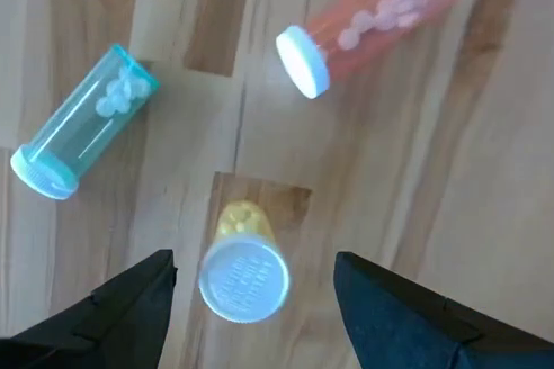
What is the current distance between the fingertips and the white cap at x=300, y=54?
It measures 8.2 cm.
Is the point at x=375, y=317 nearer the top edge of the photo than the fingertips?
No.
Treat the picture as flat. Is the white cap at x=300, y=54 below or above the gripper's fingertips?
The white cap at x=300, y=54 appears above the gripper's fingertips in the picture.
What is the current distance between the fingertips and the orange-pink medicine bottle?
It measures 9.1 cm.
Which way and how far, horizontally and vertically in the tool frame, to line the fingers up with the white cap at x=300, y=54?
The gripper should go 1.7 cm to the right and 6.2 cm up.
